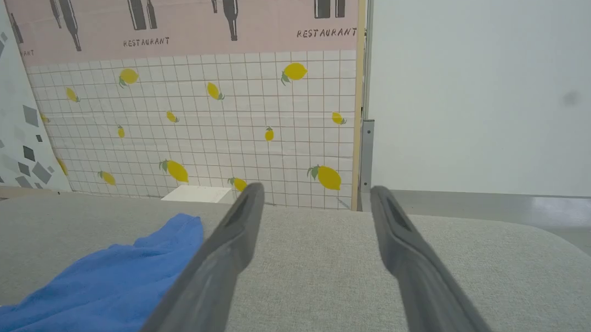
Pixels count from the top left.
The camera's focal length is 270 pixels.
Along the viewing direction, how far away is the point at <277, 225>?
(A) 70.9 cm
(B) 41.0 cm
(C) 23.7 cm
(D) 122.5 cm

B

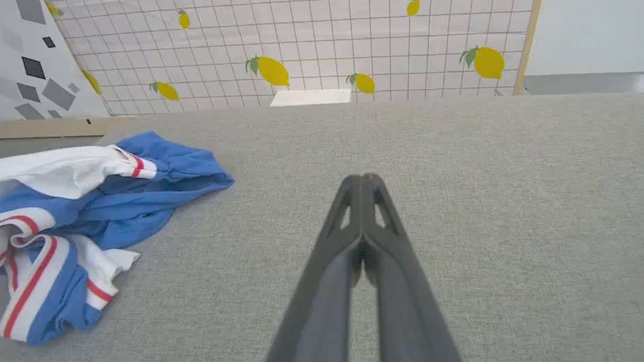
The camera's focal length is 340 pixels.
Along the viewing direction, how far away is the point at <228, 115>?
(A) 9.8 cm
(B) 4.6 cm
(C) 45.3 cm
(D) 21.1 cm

C

